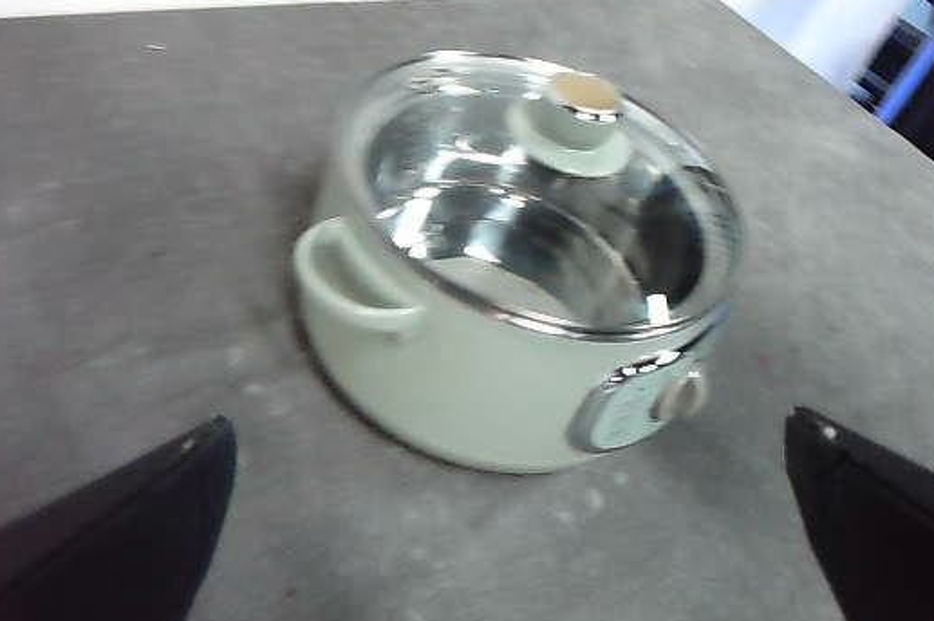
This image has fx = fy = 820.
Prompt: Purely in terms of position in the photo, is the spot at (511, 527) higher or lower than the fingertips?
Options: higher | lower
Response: lower

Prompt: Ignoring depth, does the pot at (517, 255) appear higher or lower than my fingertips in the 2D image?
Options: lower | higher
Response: higher

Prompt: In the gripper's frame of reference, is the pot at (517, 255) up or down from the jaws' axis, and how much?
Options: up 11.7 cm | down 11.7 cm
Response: down 11.7 cm

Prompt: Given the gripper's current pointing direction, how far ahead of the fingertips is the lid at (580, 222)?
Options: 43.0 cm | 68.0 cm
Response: 43.0 cm

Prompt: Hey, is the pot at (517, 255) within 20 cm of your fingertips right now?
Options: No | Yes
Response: No

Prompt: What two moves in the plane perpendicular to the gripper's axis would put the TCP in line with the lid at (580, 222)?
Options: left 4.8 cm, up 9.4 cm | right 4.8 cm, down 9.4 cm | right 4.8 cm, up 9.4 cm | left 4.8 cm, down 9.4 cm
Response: right 4.8 cm, down 9.4 cm

